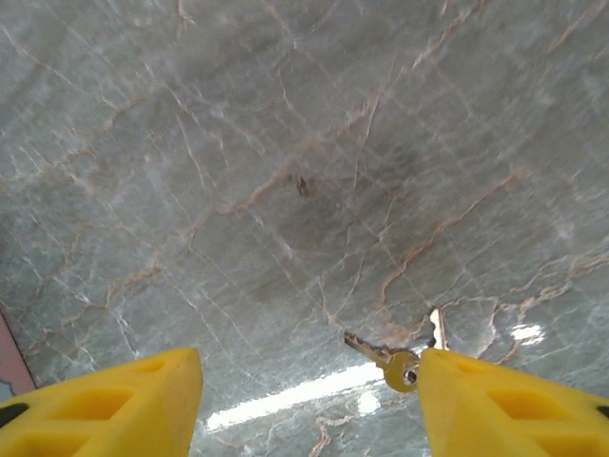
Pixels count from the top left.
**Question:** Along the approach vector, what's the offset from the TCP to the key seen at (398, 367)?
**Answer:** 3.0 cm

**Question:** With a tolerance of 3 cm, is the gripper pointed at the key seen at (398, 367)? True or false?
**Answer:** false

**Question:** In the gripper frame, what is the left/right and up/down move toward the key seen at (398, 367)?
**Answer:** right by 3.2 cm / down by 3.3 cm

